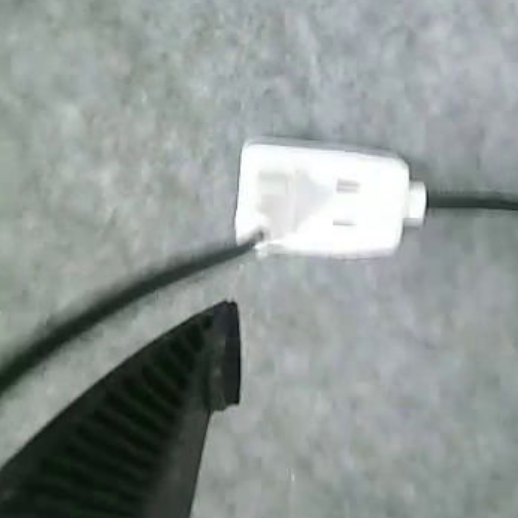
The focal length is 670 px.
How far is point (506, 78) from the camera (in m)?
0.206
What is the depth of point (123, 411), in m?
0.095
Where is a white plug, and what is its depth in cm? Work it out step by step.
Pixel: (339, 202)
Edges: (326, 256), (336, 147)
Span in the image = sqrt((336 - 326)^2 + (256 - 147)^2) = 109 px
True span ≈ 3.3 cm
Depth = focal length * true span / span in the image = 670 * 3.3 / 109 = 20.3 cm
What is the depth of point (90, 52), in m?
0.197
